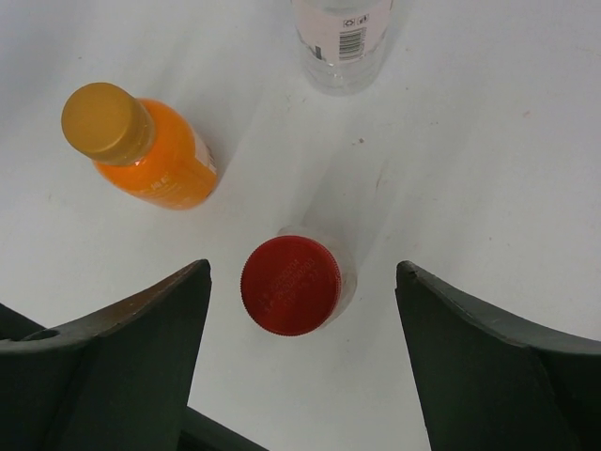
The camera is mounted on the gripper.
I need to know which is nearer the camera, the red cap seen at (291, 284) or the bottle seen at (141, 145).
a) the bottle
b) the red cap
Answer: b
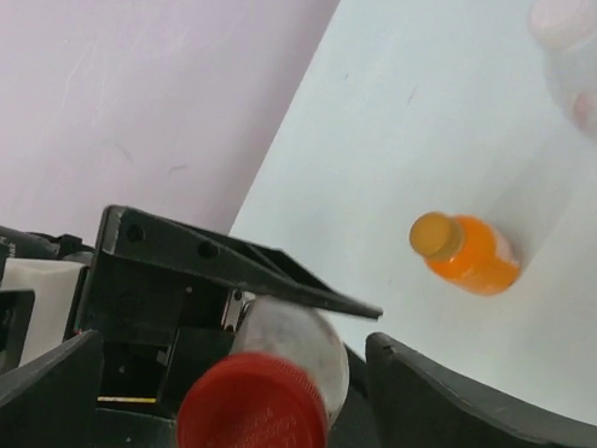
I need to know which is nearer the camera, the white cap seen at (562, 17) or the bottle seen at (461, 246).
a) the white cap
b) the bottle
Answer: a
